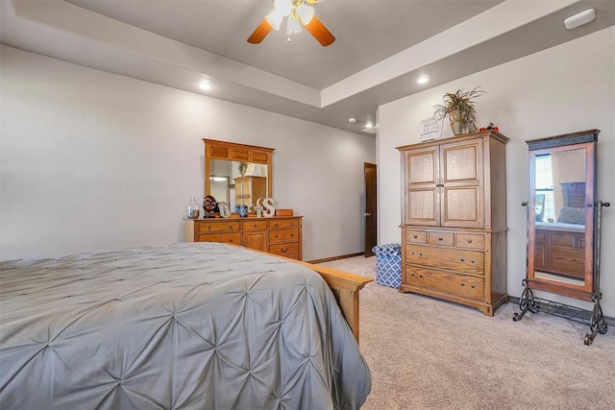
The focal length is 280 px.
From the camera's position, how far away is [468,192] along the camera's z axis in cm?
311

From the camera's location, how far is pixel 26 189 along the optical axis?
2949mm

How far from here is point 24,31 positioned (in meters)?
2.66

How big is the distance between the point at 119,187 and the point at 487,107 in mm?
4709

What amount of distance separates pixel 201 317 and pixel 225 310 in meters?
0.10

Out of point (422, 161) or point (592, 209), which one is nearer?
point (592, 209)

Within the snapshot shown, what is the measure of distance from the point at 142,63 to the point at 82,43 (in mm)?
553

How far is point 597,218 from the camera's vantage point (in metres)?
2.56

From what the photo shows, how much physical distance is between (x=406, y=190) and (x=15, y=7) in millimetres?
4352

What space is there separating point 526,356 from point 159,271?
2.63 m

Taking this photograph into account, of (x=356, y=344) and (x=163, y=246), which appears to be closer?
(x=356, y=344)

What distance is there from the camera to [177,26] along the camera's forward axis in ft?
9.97

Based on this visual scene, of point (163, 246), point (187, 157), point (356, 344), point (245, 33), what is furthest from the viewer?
point (187, 157)

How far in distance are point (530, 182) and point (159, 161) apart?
4.44 metres

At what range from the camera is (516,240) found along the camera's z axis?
3258 millimetres

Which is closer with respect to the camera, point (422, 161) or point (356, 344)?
point (356, 344)

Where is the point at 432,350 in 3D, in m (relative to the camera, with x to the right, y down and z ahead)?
(0.98, 1.14, 2.18)

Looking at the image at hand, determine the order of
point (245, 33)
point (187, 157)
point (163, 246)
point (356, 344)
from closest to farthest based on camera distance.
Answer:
point (356, 344), point (163, 246), point (245, 33), point (187, 157)

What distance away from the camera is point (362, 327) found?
2.59 metres

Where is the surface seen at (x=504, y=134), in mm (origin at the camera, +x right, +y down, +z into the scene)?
(2356, -841, 3340)

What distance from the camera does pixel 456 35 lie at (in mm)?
3076

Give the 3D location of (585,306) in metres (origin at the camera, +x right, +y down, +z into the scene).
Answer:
(2.81, 1.03, 2.81)

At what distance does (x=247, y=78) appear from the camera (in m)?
3.88
